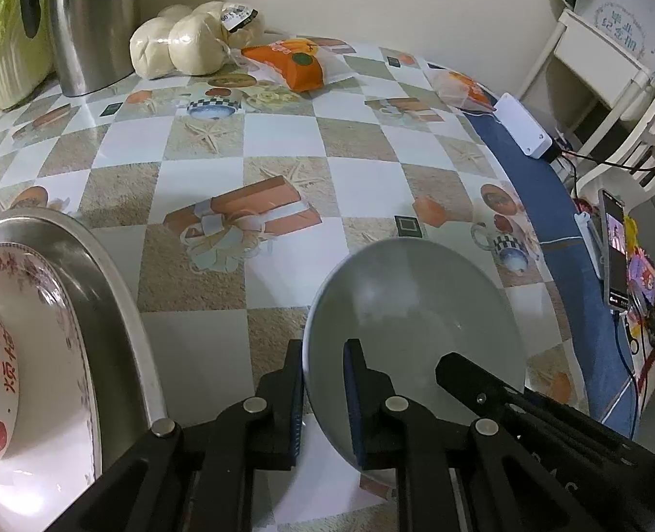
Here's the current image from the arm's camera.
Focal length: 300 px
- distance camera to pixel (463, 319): 161 mm
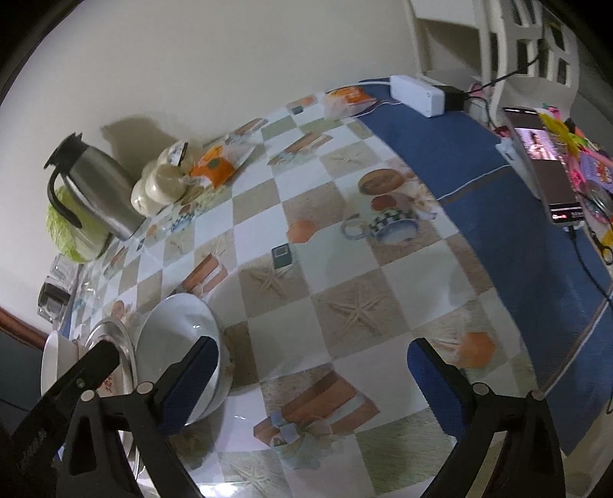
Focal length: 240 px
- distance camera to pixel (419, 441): 125 mm
